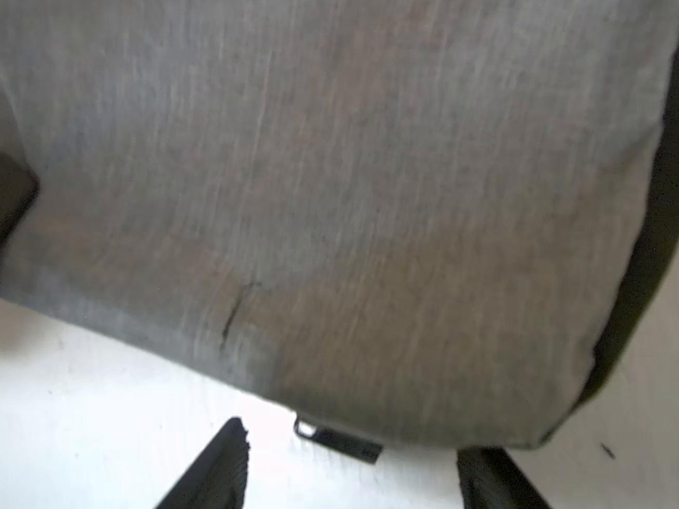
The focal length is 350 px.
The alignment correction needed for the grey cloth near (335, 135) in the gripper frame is 0.1 in to the left and 2.7 in up.
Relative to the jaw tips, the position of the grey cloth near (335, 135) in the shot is higher.
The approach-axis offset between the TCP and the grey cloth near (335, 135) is 1.6 in.
